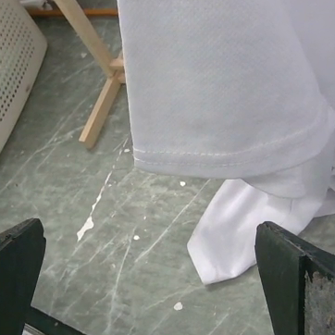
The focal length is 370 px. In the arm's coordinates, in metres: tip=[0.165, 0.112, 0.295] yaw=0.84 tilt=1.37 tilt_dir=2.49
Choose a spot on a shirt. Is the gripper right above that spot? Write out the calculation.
Shirt: pixel (230, 66)
Where the gripper would land: (254, 315)
Gap right in the image ≈ 0.040 m, ignoring height (the point only appears left of the landing spot because of the viewpoint)
Gap up in the image ≈ 0.048 m
Image right, in the arm's axes = (cos(yaw), sin(yaw)) = (cos(0.84), sin(0.84)) = (0.667, 0.745)
Image up, in the arm's axes = (-sin(yaw), cos(yaw)) = (-0.745, 0.667)
Move = gap right · image right + gap up · image up = 0.040 · (0.667, 0.745) + 0.048 · (-0.745, 0.667) = (-0.009, 0.062) m
New position = tip + move = (0.165, 0.112) + (-0.009, 0.062) = (0.156, 0.174) m
Length of the move = √((-0.009)² + 0.062²) = 0.063 m
Lined up (within 0.02 m)? 0.063 ≥ 0.02, so no
